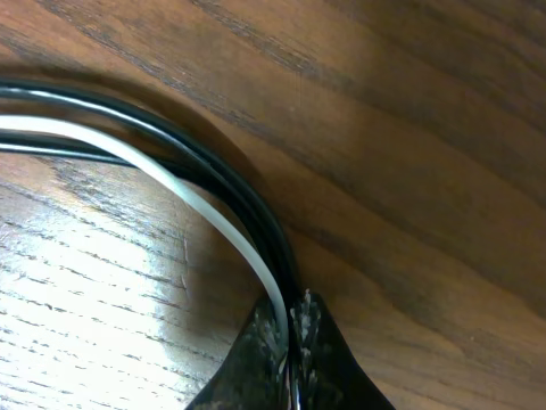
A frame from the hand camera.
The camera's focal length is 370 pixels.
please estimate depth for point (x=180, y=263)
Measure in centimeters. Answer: About 9.4 centimeters.
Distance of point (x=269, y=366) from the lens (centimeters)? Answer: Close to 7.8 centimeters.
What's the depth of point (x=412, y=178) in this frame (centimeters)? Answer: Roughly 9.4 centimeters from the viewpoint.
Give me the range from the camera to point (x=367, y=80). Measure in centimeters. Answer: I'd say 8.9 centimeters.
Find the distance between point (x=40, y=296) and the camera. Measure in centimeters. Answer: Depth: 9.3 centimeters.
